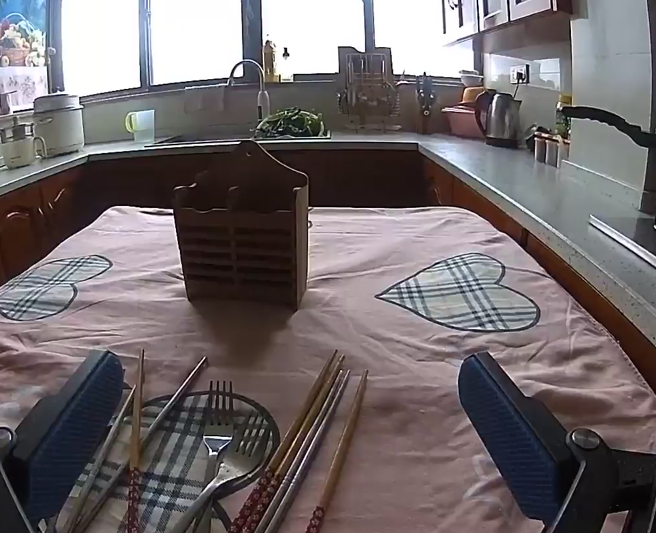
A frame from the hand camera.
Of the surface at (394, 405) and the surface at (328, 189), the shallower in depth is the surface at (394, 405).
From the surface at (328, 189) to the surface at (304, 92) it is 68.9 centimeters.
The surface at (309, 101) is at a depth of 195.6 centimeters.
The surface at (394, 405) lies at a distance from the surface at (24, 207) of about 144.4 centimeters.
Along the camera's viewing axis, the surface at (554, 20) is 91.5 centimeters out.
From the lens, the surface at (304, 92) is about 194.3 centimeters away.
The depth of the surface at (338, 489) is 24.3 centimeters.
